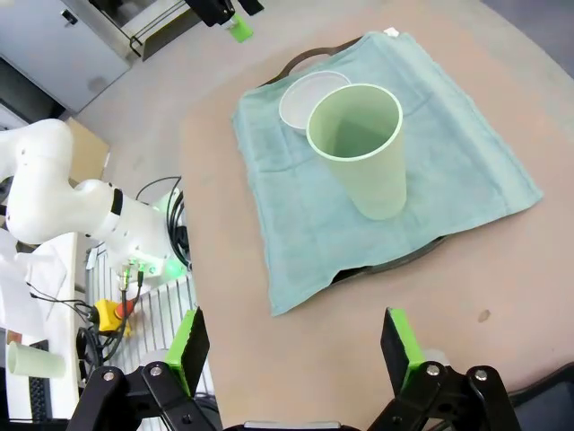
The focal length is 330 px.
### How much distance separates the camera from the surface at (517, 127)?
~36.4 centimetres

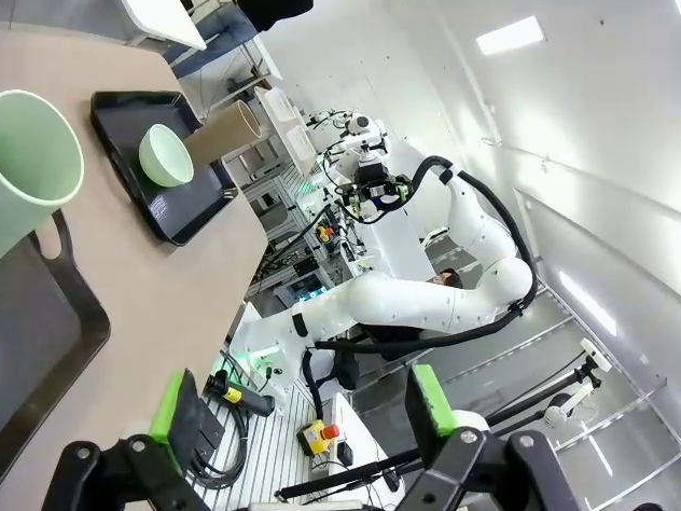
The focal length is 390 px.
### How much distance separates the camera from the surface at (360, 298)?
~86.4 centimetres

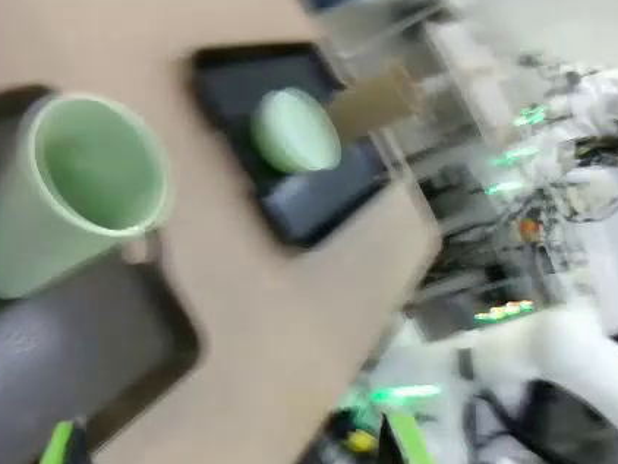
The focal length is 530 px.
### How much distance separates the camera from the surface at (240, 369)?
~51.9 centimetres

